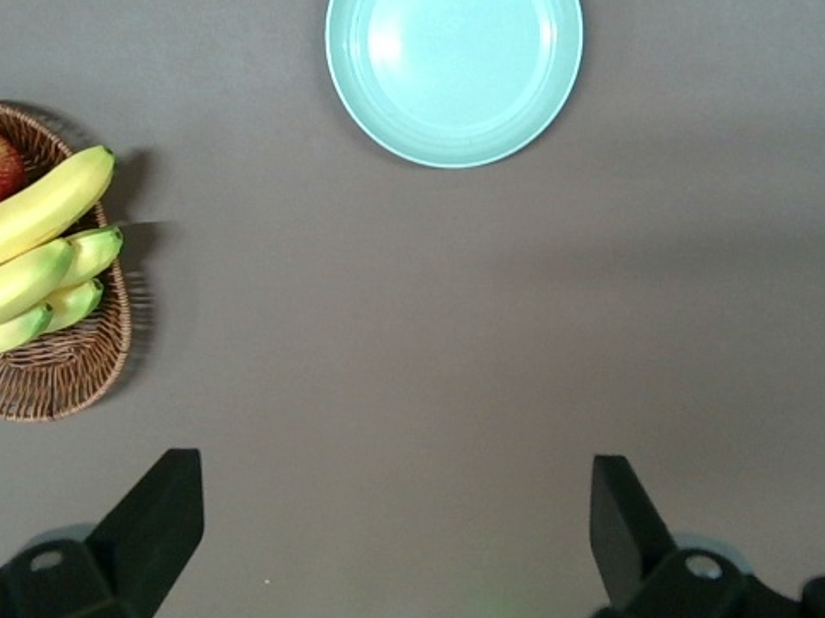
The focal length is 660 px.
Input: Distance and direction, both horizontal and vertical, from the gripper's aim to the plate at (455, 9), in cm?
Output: Move 2.2 cm right and 21.5 cm up to align with the plate at (455, 9).
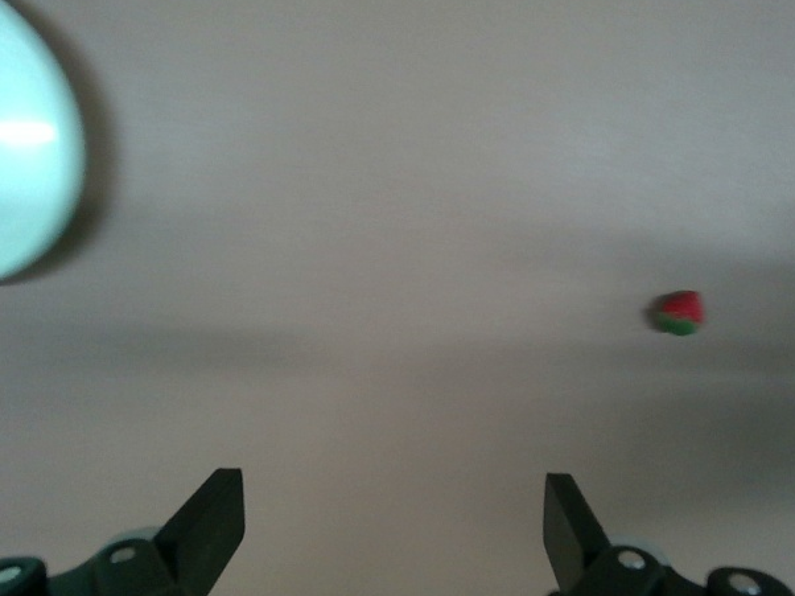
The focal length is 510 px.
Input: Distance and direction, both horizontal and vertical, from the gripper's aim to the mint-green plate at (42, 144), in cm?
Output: Move 23.9 cm left and 15.3 cm up to align with the mint-green plate.
